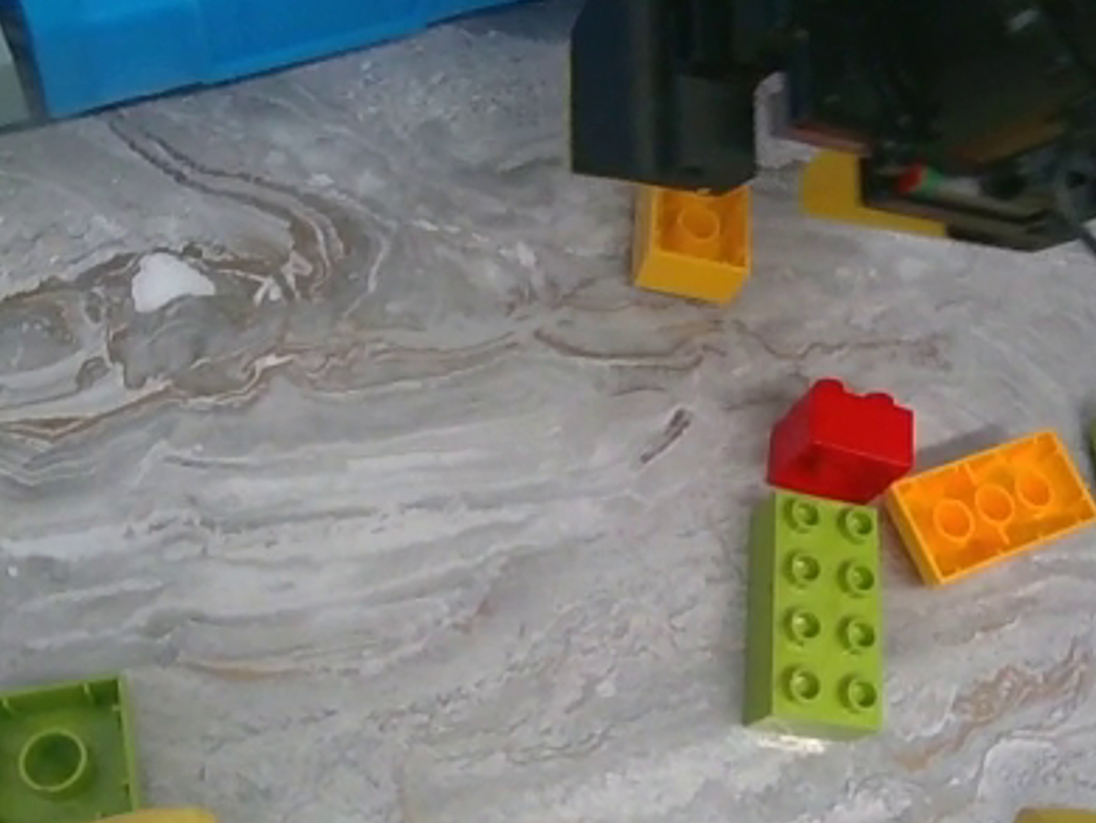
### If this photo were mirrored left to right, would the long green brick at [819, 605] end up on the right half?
No.

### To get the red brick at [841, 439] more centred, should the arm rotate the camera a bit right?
Yes.

